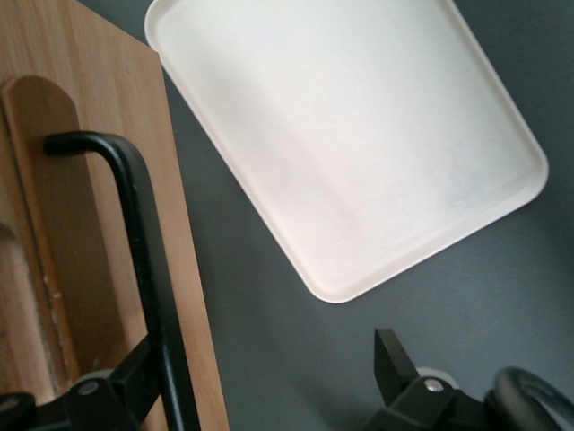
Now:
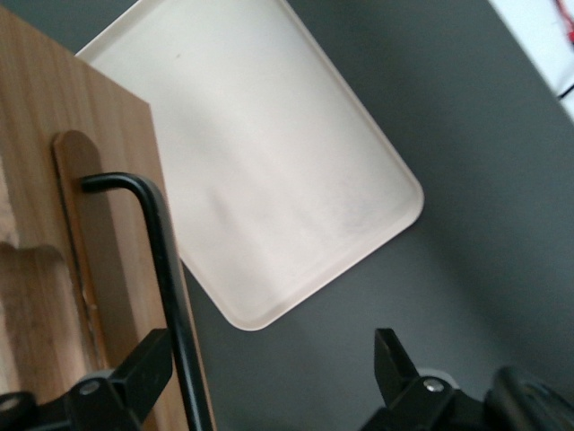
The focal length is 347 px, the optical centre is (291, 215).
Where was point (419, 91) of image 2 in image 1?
[561, 43]
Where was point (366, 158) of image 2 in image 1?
[483, 123]
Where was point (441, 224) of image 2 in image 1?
[564, 204]
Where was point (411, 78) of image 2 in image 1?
[553, 26]
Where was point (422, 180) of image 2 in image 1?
[551, 153]
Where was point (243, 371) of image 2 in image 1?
[320, 342]
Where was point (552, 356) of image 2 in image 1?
out of view
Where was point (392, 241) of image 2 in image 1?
[501, 220]
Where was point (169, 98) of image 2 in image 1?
[261, 45]
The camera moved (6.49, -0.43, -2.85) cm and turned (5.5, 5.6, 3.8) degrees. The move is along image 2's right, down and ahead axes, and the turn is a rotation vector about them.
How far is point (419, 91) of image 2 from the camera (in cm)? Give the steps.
Match in image 1: (561, 43)
Lens distortion: small
With the camera's turn undone = (561, 43) rotated by (-5.5, -5.6, -3.8) degrees = (491, 78)
Parallax in x = 491 − 419 = 72 px
Pixels from centre = 491 − 291 = 200 px
Depth = (focal length × move right − pixels from centre × move ahead) ÷ parallax = (347 × 6.49 − 200 × (-2.85)) ÷ 72 = (2252.03 − (-570)) ÷ 72 = 2822.03 ÷ 72 = 39.2 cm
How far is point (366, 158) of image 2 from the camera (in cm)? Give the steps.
Match in image 1: (483, 123)
Lens distortion: small
With the camera's turn undone = (483, 123) rotated by (-5.5, -5.6, -3.8) degrees = (432, 151)
Parallax in x = 432 − 366 = 66 px
Pixels from centre = 432 − 291 = 141 px
Depth = (focal length × move right − pixels from centre × move ahead) ÷ parallax = (347 × 6.49 − 141 × (-2.85)) ÷ 66 = (2252.03 − (-401.85)) ÷ 66 = 2653.88 ÷ 66 = 40.2 cm
